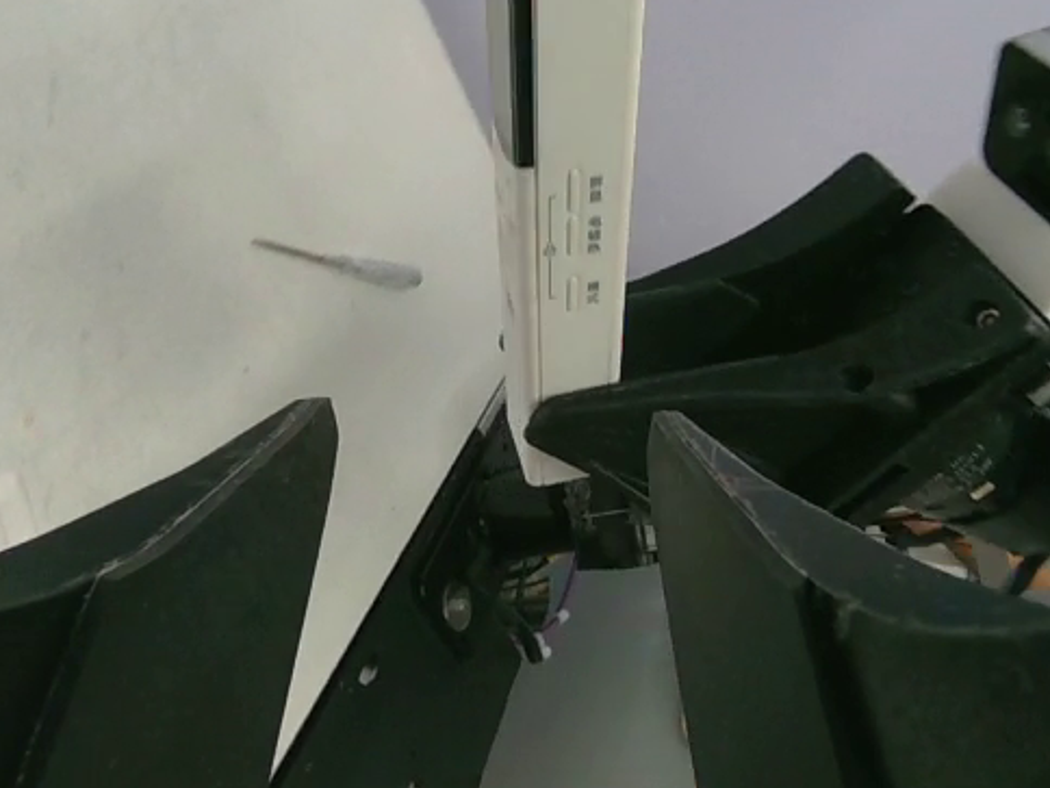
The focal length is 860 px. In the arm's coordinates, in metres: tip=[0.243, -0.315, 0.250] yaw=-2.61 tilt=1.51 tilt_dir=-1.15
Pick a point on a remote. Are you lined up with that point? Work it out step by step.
Remote: at (578, 122)
Where the gripper would land if lowered straight down: left of the image
Gap right in the image ~ -0.008 m (measured in the arm's xy plane; from this camera angle, the point appears right of the landing spot)
Gap up in the image ~ 0.056 m
Image right, in the arm's axes = (cos(yaw), sin(yaw)) = (cos(-2.61), sin(-2.61)) = (-0.862, -0.507)
Image up, in the arm's axes = (-sin(yaw), cos(yaw)) = (0.507, -0.862)
Move = gap right * image right + gap up * image up = -0.008 * (-0.862, -0.507) + 0.056 * (0.507, -0.862) = (0.035, -0.044) m
New position = tip + move = (0.243, -0.315) + (0.035, -0.044) = (0.278, -0.359) m
Length of the move = sqrt(0.035**2 + (-0.044)**2) = 0.056 m
Lined up (within 0.02 m)? 0.056 >= 0.02, so no
